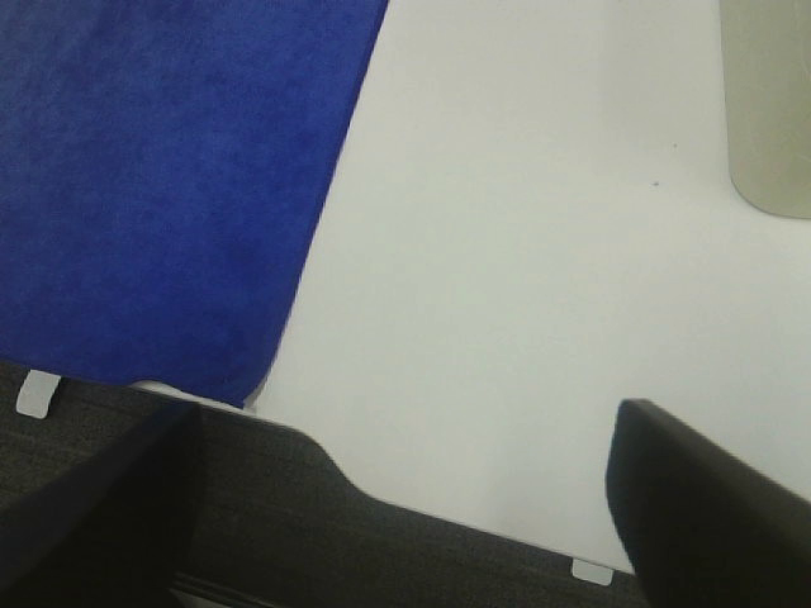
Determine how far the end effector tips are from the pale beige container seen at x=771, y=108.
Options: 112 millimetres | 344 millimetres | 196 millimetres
344 millimetres
